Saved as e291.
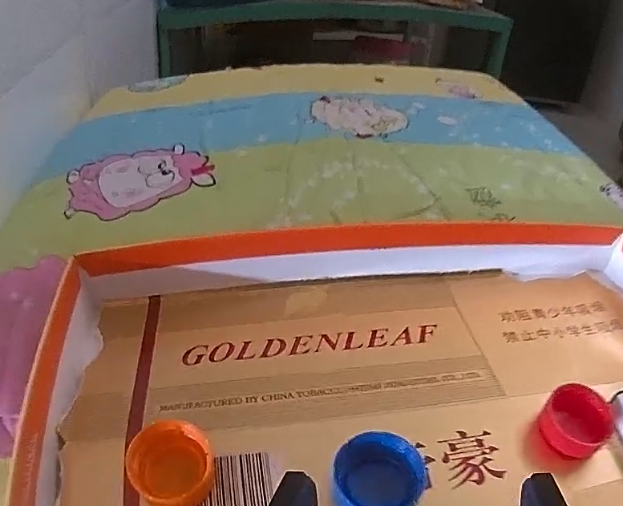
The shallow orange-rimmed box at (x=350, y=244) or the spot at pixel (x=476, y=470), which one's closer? The spot at pixel (x=476, y=470)
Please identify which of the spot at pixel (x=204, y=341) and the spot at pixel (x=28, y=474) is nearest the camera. The spot at pixel (x=28, y=474)
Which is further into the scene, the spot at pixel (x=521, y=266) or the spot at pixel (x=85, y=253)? The spot at pixel (x=521, y=266)
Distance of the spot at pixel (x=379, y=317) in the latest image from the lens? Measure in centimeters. 22.7 cm
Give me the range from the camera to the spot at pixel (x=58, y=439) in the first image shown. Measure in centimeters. 16.7 cm
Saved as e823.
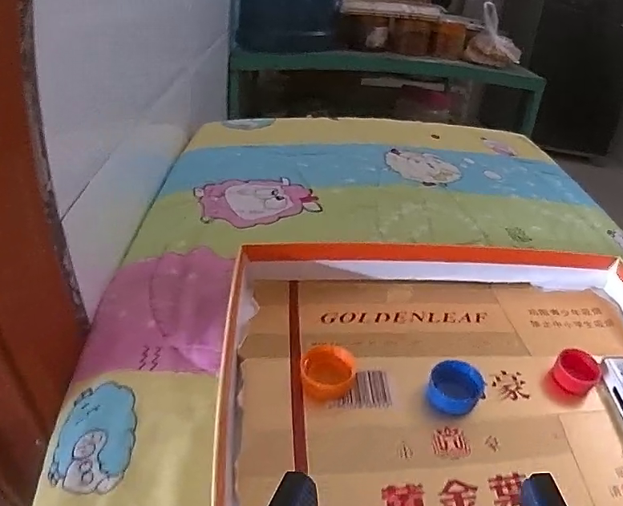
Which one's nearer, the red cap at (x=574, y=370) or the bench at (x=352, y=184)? The red cap
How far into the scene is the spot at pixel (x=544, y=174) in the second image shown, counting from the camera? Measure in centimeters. 58.7 cm
